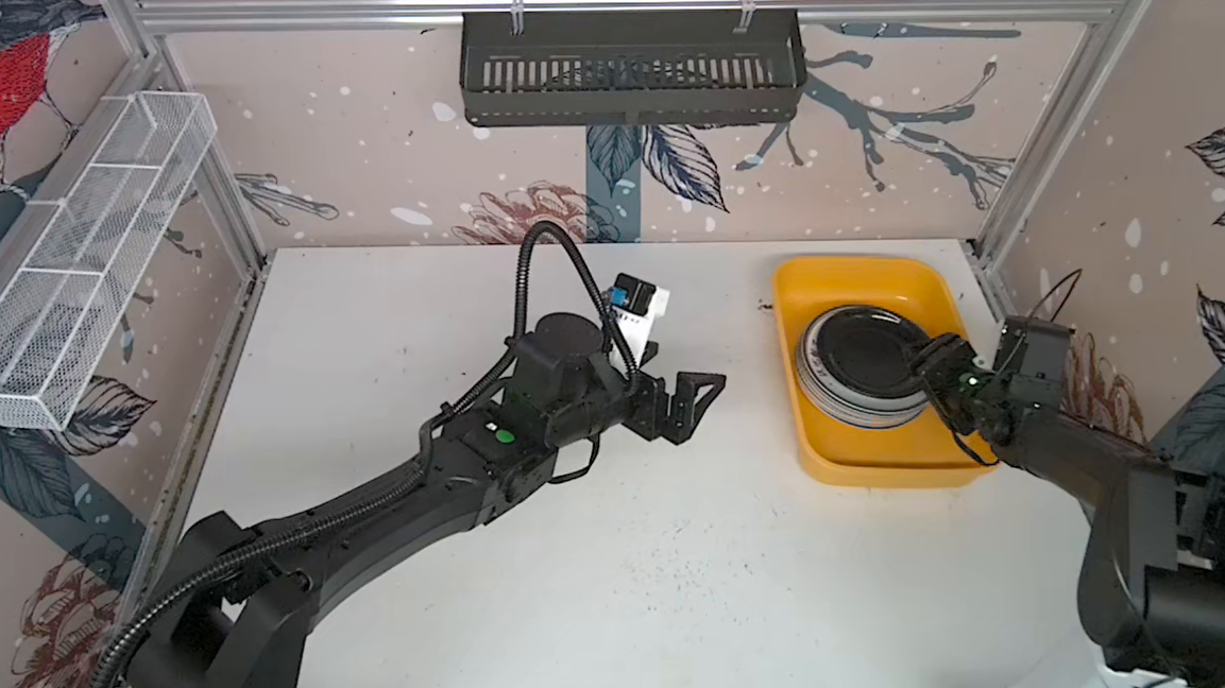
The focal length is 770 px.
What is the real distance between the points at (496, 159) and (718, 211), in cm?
35.9
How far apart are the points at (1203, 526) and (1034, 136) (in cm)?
73.2
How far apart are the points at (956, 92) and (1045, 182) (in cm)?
20.3
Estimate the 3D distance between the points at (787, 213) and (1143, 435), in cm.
55.0
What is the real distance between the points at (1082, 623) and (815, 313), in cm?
57.9
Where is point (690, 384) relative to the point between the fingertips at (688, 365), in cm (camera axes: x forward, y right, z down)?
-10.1, -1.3, 1.1
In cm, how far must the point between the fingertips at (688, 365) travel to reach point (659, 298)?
11.5
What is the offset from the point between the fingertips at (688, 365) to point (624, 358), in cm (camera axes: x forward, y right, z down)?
-12.0, -7.3, -1.4
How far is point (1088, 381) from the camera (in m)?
1.027
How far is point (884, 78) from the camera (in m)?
1.043
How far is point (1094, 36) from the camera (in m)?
0.968
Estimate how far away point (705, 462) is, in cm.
98.2
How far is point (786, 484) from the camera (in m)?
0.970
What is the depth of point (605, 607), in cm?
87.1
